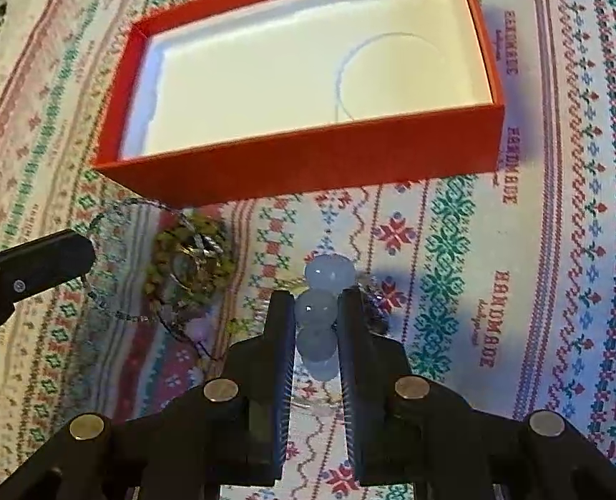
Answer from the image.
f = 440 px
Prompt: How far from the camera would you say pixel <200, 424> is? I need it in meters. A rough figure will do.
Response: 0.08 m.

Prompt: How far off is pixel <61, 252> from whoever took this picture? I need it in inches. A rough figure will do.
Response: 7 in.

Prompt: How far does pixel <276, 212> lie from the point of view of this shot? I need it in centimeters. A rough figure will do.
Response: 23 cm.

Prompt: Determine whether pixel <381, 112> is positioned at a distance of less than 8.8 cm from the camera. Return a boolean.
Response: False

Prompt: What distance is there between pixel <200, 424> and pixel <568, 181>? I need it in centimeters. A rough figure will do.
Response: 18 cm.

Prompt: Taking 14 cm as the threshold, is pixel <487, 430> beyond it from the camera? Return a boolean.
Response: False

